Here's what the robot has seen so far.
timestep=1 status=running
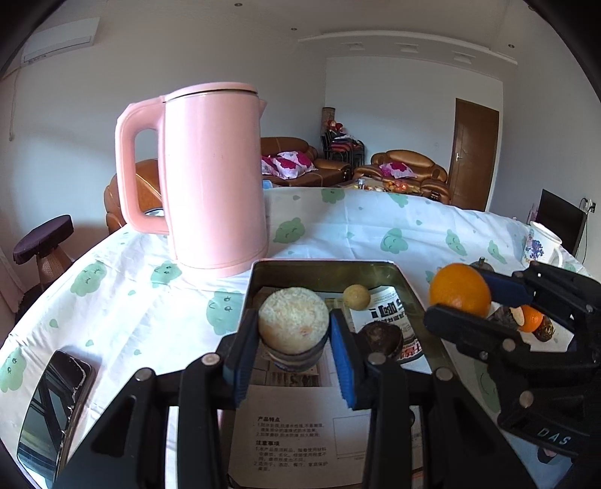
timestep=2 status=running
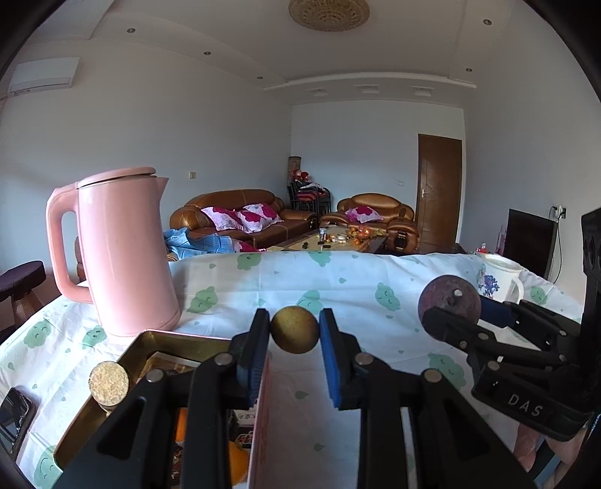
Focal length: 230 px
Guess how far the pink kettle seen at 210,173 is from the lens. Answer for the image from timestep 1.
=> 9 inches
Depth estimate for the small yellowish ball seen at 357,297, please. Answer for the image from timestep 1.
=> 9 inches
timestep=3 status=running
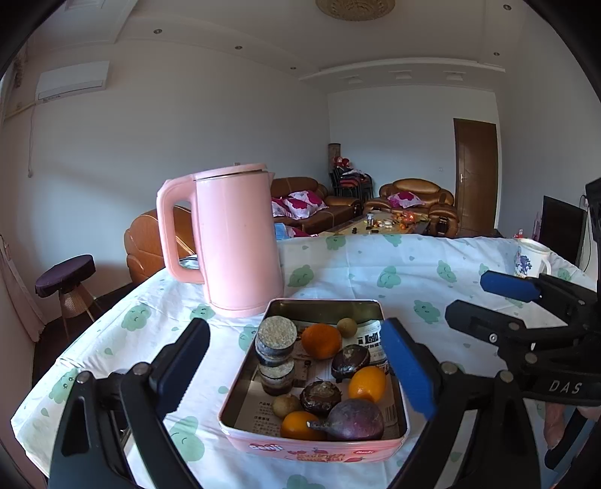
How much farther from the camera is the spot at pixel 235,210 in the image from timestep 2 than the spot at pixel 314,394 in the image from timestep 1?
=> 107 inches
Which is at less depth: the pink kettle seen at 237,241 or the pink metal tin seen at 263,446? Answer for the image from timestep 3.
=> the pink metal tin
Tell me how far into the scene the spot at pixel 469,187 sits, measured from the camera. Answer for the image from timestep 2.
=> 120 inches
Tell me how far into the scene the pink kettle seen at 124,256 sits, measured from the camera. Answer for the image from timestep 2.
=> 9 inches
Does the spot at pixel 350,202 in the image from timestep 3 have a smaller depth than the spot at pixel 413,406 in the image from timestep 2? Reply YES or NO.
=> NO
